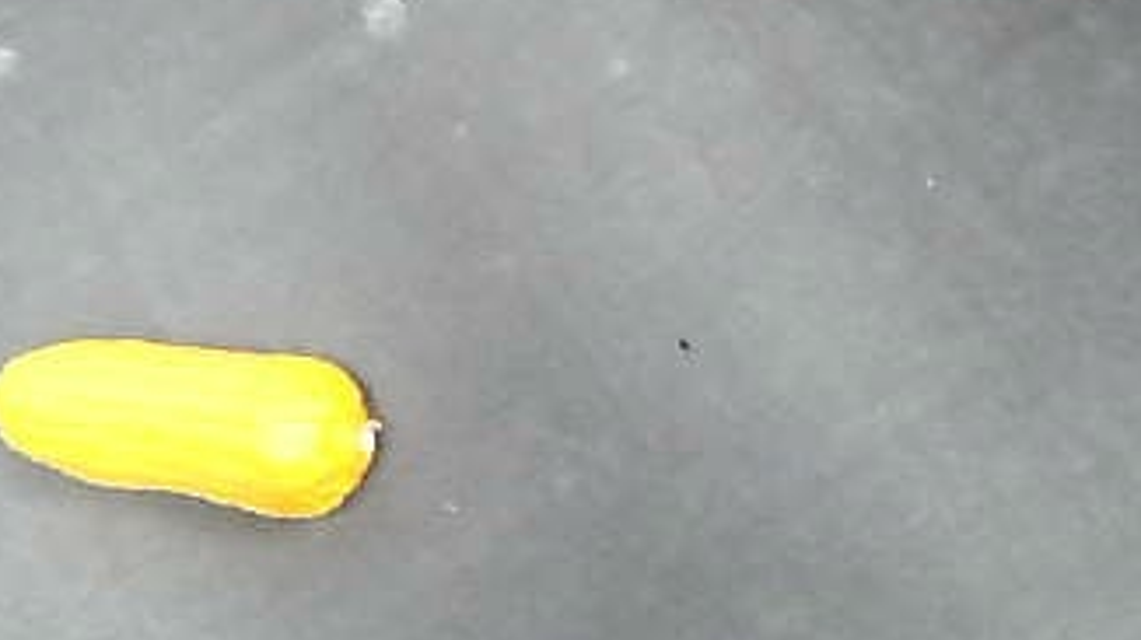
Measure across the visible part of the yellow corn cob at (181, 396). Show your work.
Real size ≈ 4.3 cm
Edges: (173, 489), (186, 346)
Size in the image = √((186 − 173)² + (489 − 346)²) = 144 px
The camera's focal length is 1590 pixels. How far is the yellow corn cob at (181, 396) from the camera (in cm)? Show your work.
Depth = focal length × real size ÷ size in the image = 1590 × 4.3 ÷ 144 = 47.5 cm
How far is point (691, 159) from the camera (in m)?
0.495
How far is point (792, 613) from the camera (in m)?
0.434
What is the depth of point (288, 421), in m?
0.453
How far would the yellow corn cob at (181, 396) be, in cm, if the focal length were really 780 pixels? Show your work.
Depth = focal length × real size ÷ size in the image = 780 × 4.3 ÷ 144 = 23.3 cm
